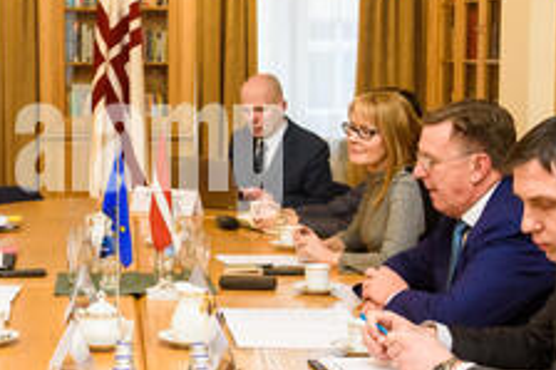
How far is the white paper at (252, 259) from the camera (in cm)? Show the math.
Endpoints: (215, 260), (299, 260)
True size: about 26.9 cm
Size in pixels = 299 - 215 = 84 px
Focal length: about 1150 px
Distance = focal length * true size / size in pixels = 1150 * 26.9 / 84 = 368.3 cm
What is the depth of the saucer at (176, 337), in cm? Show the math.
Endpoints: (158, 333), (197, 342)
True size: about 8.7 cm
Size in pixels = sqrt((197 - 158)^2 + (342 - 333)^2) = 40 px
Distance = focal length * true size / size in pixels = 1150 * 8.7 / 40 = 250.1 cm
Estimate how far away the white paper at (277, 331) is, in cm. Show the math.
Endpoints: (227, 329), (347, 329)
True size: about 28.1 cm
Size in pixels = 347 - 227 = 120 px
Distance = focal length * true size / size in pixels = 1150 * 28.1 / 120 = 269.3 cm
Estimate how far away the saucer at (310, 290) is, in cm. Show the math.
Endpoints: (293, 288), (333, 289)
True size: about 10.9 cm
Size in pixels = sqrt((333 - 293)^2 + (289 - 288)^2) = 40 px
Distance = focal length * true size / size in pixels = 1150 * 10.9 / 40 = 313.4 cm
